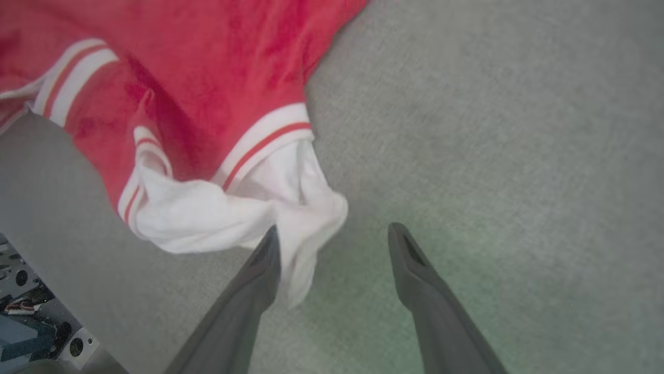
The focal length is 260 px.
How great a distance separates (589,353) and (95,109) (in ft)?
0.891

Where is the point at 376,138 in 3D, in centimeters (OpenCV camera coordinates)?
(2.4, -2.5, 13.8)

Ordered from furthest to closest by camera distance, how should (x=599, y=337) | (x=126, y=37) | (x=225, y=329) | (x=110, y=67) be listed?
(x=126, y=37) → (x=110, y=67) → (x=599, y=337) → (x=225, y=329)

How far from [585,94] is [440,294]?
0.150 meters

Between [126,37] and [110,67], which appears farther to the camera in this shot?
[126,37]

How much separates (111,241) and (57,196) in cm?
5.4

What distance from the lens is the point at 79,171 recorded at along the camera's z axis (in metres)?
0.159

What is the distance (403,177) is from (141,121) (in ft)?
0.422

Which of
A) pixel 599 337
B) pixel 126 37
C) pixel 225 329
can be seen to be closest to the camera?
pixel 225 329

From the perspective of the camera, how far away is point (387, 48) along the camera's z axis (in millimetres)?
147

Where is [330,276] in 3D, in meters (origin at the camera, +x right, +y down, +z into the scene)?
(-0.001, 0.046, 0.131)

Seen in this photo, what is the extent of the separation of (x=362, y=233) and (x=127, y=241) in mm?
137

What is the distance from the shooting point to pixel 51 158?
164 millimetres

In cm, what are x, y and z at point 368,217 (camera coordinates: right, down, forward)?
(1.9, 1.6, 13.2)

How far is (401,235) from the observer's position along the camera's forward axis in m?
0.097

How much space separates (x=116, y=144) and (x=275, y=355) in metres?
0.132

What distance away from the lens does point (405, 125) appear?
5.44 inches

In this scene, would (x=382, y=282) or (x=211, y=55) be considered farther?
(x=211, y=55)

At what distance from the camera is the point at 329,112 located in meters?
0.143

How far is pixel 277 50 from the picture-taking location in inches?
5.57

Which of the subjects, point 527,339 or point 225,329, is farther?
point 527,339

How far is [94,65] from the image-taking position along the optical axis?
132 millimetres

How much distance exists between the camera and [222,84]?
5.88 inches
